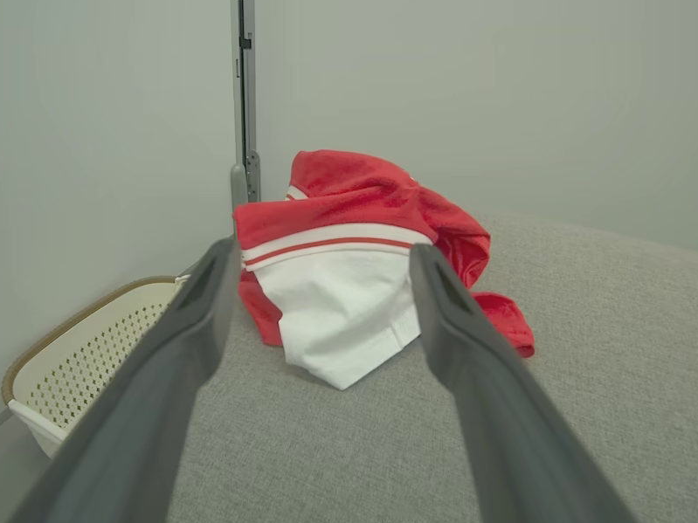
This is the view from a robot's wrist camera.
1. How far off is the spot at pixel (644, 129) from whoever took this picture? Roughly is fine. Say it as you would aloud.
Twenty-nine inches
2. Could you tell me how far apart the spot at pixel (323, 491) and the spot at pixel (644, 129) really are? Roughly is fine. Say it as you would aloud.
Thirty-two inches
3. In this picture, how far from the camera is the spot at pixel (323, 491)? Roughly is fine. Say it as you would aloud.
Nine inches
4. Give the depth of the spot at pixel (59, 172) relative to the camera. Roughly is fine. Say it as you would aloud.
Twenty inches
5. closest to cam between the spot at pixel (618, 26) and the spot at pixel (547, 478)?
The spot at pixel (547, 478)
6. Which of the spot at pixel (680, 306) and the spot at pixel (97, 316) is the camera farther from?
The spot at pixel (97, 316)
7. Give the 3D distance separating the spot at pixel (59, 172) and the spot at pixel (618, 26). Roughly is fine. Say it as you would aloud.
Thirty-four inches
